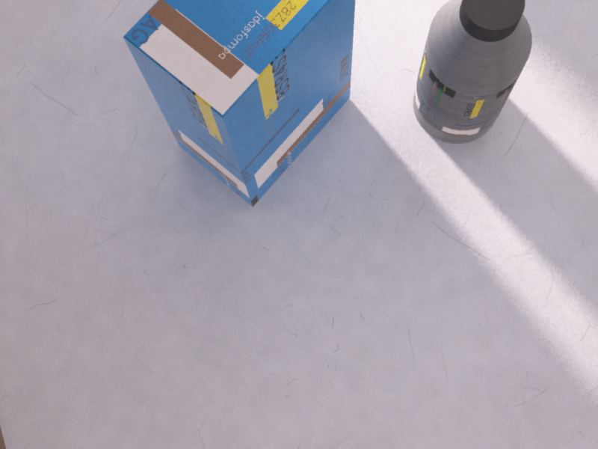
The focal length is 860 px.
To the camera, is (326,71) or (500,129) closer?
(326,71)

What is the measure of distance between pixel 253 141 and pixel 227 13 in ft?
0.240

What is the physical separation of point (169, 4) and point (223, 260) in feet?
0.587

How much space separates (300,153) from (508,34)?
0.532 feet

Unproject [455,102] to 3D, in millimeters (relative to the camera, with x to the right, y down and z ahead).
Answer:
(87, -68, 479)

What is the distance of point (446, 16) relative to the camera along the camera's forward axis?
17.64 inches

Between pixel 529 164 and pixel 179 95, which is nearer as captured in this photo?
pixel 179 95

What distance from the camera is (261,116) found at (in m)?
0.429

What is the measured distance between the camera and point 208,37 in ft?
1.292

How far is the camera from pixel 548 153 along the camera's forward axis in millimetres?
537

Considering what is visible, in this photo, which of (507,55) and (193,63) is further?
(507,55)

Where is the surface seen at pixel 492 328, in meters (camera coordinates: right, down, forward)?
(0.115, 0.062, 0.512)

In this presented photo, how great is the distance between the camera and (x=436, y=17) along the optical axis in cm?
45.9

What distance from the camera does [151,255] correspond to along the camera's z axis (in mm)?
530

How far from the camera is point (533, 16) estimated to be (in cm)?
55.9

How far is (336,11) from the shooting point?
16.33 inches

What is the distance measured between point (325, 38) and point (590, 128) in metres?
0.205
